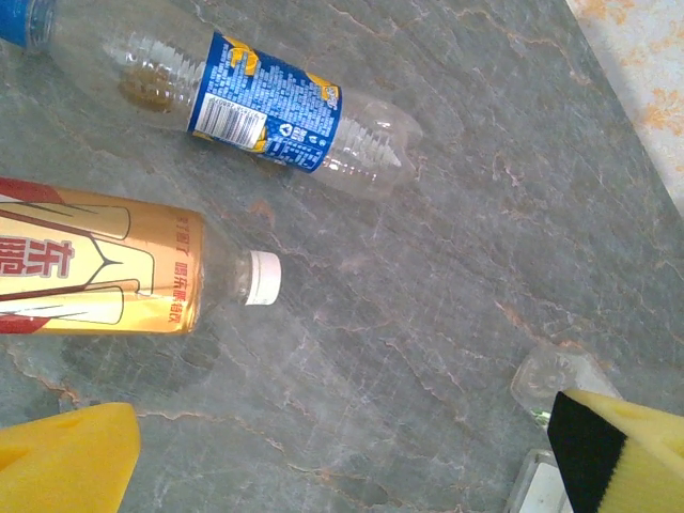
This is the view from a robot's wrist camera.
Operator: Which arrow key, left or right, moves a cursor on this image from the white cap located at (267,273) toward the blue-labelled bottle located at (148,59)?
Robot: Left.
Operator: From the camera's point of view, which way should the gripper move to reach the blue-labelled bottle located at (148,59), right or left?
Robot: Left.
